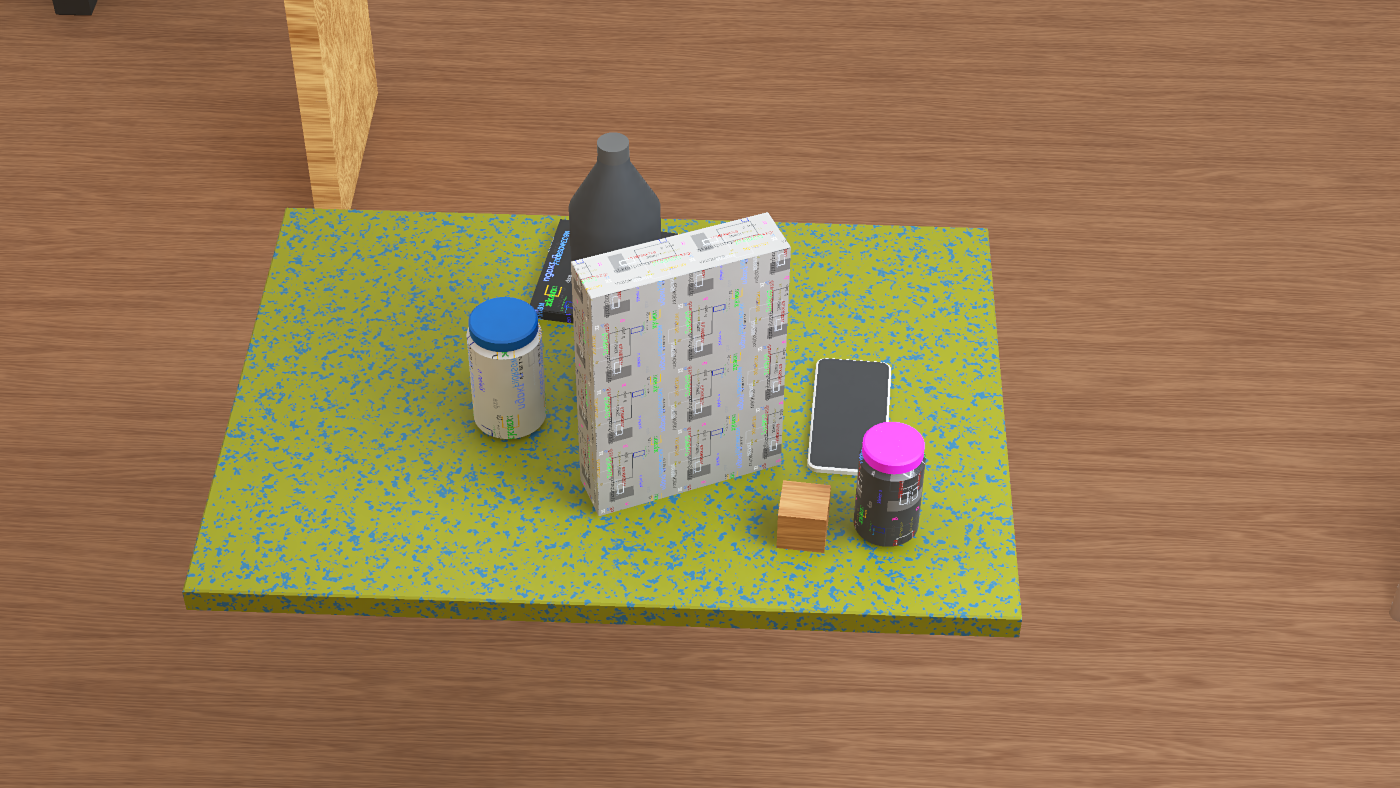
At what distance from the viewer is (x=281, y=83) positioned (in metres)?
3.863

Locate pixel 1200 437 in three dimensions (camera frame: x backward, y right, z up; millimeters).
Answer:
(-3254, 735, -64)

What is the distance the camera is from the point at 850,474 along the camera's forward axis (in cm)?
218.3

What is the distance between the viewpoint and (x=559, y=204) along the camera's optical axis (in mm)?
3630

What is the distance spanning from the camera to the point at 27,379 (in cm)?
332.4

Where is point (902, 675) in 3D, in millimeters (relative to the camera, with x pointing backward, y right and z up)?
(-2931, 268, -373)

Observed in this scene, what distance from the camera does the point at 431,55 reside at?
3926 mm

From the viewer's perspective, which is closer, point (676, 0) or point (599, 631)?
point (599, 631)

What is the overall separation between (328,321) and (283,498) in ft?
0.842

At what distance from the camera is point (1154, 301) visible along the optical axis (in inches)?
136.57

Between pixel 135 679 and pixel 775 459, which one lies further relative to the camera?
pixel 135 679

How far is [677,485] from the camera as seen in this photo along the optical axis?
2.156m

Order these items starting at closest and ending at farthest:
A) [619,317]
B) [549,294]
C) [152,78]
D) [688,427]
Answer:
[619,317]
[688,427]
[549,294]
[152,78]

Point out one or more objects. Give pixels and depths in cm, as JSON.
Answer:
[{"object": "box", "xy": [680, 361], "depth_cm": 204.2}, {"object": "cube", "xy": [803, 516], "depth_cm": 208.3}]

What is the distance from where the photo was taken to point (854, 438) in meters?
2.210

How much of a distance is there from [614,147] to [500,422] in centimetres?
31.5

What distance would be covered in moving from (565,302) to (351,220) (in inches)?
11.28

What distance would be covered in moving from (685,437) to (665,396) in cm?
6.5
